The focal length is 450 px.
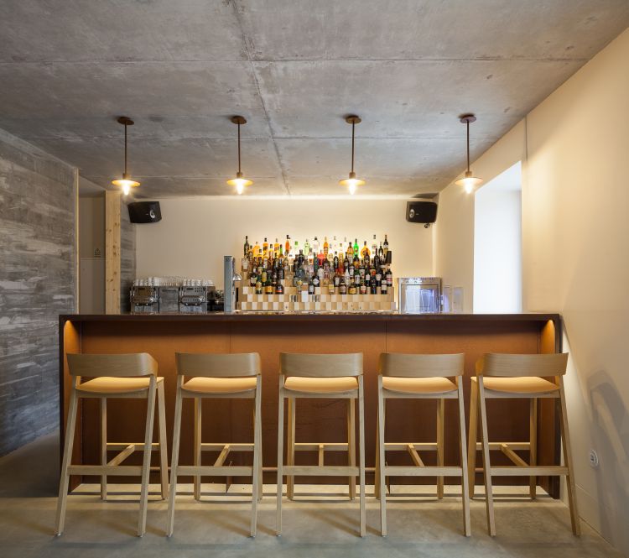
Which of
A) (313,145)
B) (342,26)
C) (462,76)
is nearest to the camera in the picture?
(342,26)

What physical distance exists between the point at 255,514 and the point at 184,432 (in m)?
0.97

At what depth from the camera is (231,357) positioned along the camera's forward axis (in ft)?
8.26

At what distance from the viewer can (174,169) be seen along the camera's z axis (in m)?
5.22

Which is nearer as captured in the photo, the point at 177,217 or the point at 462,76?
the point at 462,76

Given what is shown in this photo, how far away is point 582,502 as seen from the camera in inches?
107

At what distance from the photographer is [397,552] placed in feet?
7.60

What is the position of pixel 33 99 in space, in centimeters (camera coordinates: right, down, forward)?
(-206, -132, 328)

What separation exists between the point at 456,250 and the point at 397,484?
10.6ft

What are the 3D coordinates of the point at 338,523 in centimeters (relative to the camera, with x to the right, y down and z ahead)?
(14, 143, 261)

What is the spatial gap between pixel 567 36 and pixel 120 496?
12.9 ft

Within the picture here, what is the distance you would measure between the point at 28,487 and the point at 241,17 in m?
3.34

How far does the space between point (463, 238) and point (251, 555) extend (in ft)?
13.5

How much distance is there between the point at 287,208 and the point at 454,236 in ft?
8.19

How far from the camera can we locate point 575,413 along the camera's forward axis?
9.29 feet

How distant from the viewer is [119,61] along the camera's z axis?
274 centimetres

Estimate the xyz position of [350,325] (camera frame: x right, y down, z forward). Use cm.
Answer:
(26, 33, 319)

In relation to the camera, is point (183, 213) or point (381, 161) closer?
point (381, 161)

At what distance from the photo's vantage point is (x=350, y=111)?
11.6 feet

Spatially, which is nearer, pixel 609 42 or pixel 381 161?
pixel 609 42

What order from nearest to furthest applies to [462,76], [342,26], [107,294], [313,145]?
[342,26], [462,76], [313,145], [107,294]

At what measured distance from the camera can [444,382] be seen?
8.96 feet

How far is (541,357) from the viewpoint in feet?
8.39
